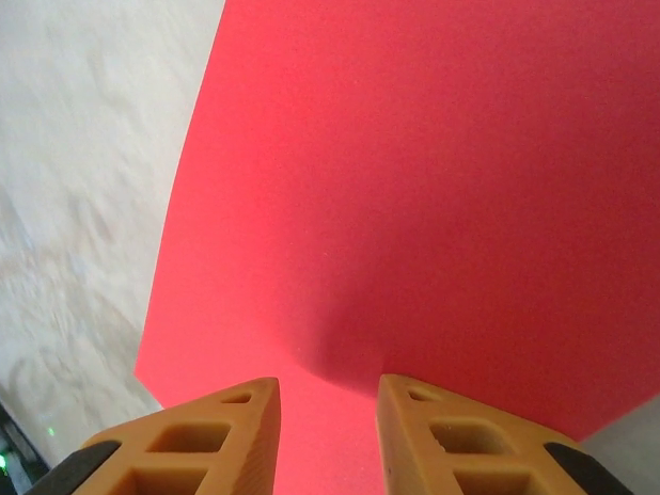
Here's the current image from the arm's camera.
Estimate depth: the spot at (136, 390). Report lengths in cm. Answer in JSON. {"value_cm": 17.7}
closest to cam between the spot at (53, 52) and the spot at (564, 181)? Answer in JSON. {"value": "spot at (564, 181)"}
The spot at (199, 194) and the spot at (436, 420): which is further from the camera? Answer in JSON. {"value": "spot at (199, 194)"}
How far from the camera would you say the spot at (317, 317) is? Report lengths in cm. Answer in JSON. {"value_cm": 9.7}
Checking: how far is the spot at (53, 52) from the spot at (199, 194)? Report lengths in cm. Answer in JSON. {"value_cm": 7.8}
Range to the spot at (277, 53)? Report lengths in cm. Answer in JSON. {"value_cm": 8.2}
How much is the distance from the spot at (564, 181) to the spot at (317, 317)? Report lengths in cm. Answer in JSON. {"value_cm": 5.8}
